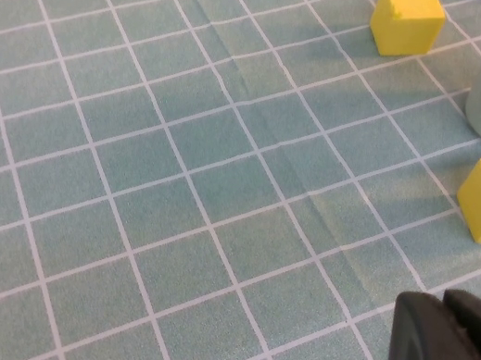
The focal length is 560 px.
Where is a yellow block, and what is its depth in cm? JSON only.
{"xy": [409, 17], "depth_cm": 37.9}
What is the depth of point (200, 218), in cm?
32.6
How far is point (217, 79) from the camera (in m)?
0.387
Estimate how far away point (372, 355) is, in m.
0.287
